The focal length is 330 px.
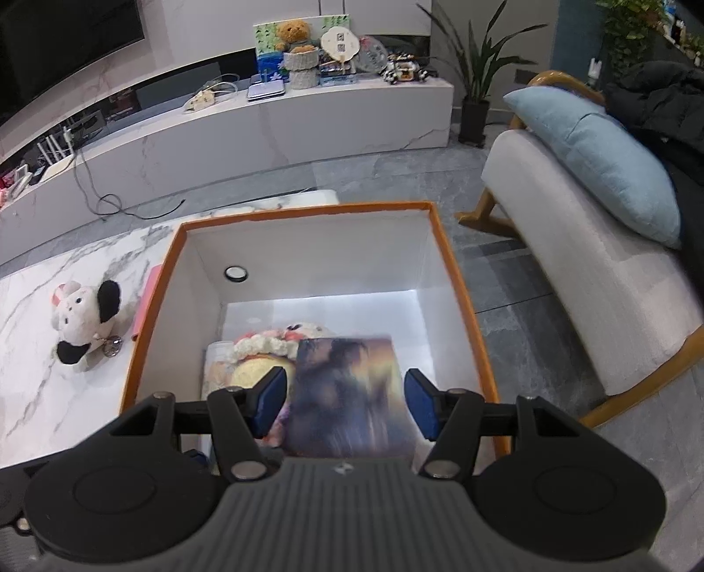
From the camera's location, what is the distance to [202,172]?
3.878 ft

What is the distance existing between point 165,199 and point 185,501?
144.6 centimetres

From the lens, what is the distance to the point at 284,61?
102.4 cm

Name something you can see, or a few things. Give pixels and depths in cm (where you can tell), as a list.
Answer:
- picture card [348, 396]
- orange box [458, 281]: 20.5 cm
- marble table [40, 387]
- plush dog [86, 319]: 27.0 cm

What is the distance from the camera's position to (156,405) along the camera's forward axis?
0.255ft

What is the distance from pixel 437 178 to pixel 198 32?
1.16 m

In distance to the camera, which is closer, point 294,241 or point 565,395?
point 294,241

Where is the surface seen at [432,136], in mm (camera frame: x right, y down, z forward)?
(364, -687, 1268)

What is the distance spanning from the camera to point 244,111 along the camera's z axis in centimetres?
103.7

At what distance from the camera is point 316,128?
1.16 m

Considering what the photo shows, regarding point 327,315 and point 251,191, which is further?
point 251,191

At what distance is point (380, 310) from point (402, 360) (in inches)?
2.27

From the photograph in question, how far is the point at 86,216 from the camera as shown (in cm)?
113.1

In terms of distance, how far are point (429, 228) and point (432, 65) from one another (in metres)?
1.41

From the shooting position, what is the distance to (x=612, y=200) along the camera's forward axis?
0.35 m

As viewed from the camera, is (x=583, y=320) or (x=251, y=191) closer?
(x=583, y=320)

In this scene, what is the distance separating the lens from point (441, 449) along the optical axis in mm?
64

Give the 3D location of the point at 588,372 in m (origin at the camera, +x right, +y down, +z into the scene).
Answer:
(0.606, 0.192, 0.654)
